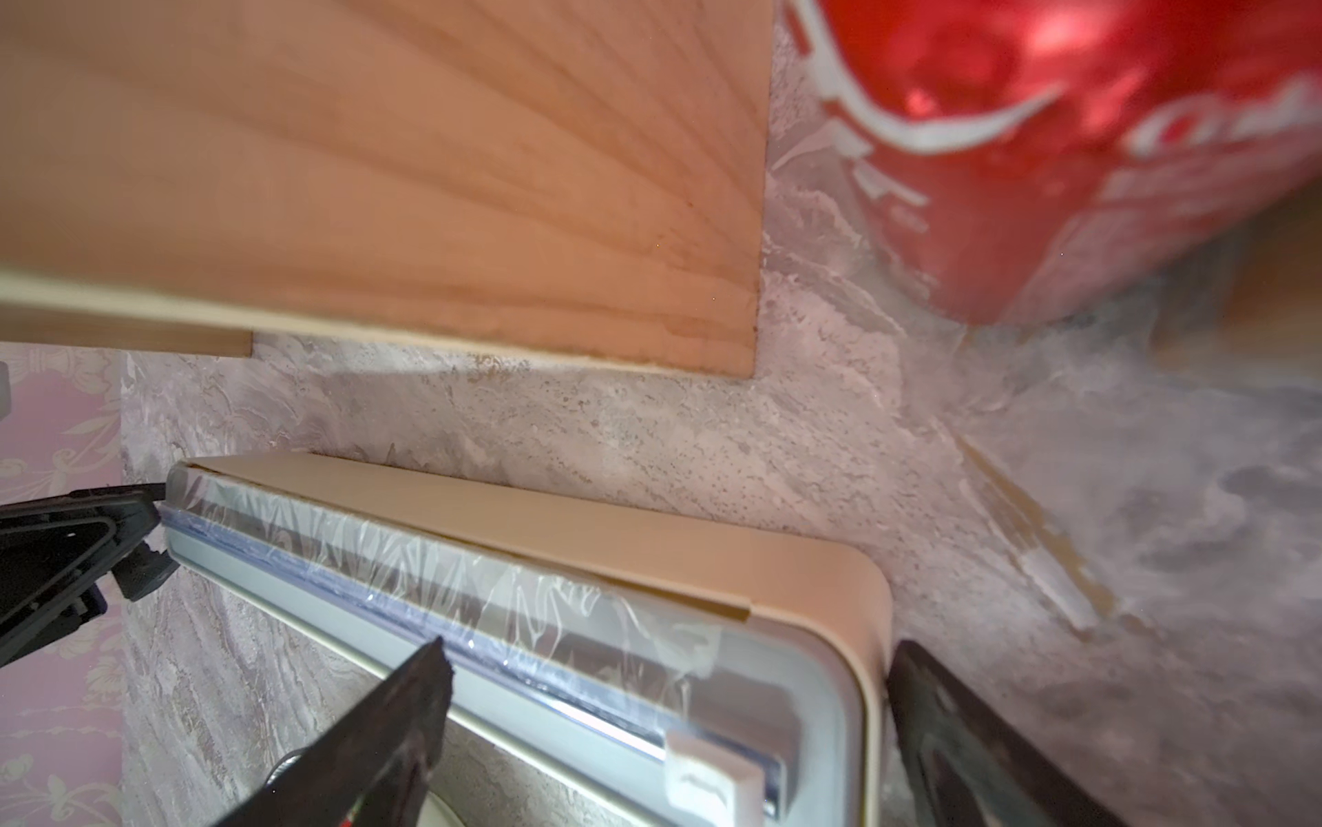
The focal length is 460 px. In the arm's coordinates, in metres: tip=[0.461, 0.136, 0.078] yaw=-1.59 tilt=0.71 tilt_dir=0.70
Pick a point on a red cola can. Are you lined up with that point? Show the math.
Red cola can: pixel (1074, 142)
Where the gripper would land if lowered vertically: (682, 653)
Gap right in the picture ≈ 0.059 m
Gap up in the picture ≈ 0.068 m
Picture right, in the arm's axes = (cos(yaw), sin(yaw)) = (cos(-1.59), sin(-1.59)) = (-0.019, -1.000)
Picture up, in the arm's axes = (-sin(yaw), cos(yaw)) = (1.000, -0.019)
Move = gap right · picture right + gap up · picture up = 0.059 · (-0.019, -1.000) + 0.068 · (1.000, -0.019) = (0.067, -0.060) m
Target = tip + move = (0.461, 0.136) + (0.067, -0.060) = (0.528, 0.076) m
Length of the move = √(0.067² + (-0.060)²) = 0.090 m
Lined up (within 0.02 m)? 0.090 ≥ 0.02, so no
